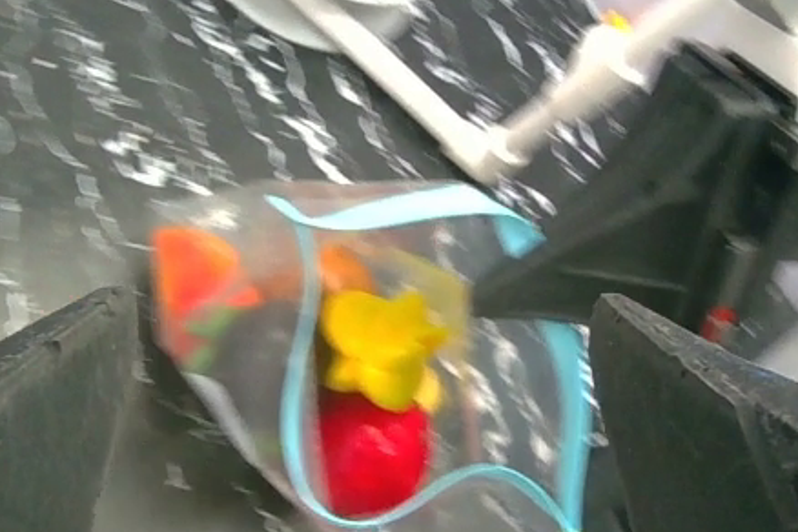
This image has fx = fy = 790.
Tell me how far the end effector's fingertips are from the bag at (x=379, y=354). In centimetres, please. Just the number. 24.4
